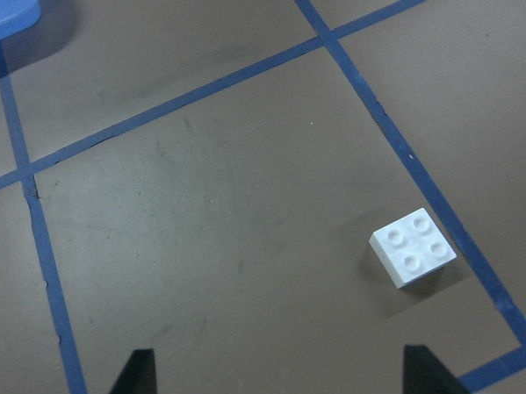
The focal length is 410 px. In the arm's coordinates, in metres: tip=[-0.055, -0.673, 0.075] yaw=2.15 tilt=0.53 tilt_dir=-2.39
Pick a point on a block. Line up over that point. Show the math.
Block: pixel (412, 247)
Where the gripper would land: (283, 366)
Error right in the picture ≈ 0.073 m
Error up in the picture ≈ 0.057 m
Picture right, in the arm's axes = (cos(yaw), sin(yaw)) = (cos(2.15), sin(2.15)) = (-0.547, 0.837)
Picture up, in the arm's axes = (-sin(yaw), cos(yaw)) = (-0.837, -0.547)
Move = error right · picture right + error up · picture up = 0.073 · (-0.547, 0.837) + 0.057 · (-0.837, -0.547) = (-0.088, 0.030) m
Target = tip + move = (-0.055, -0.673) + (-0.088, 0.030) = (-0.143, -0.643) m
Length of the move = √((-0.088)² + 0.030²) = 0.093 m
Already lined up (within 0.02 m)? 0.093 ≥ 0.02, so no
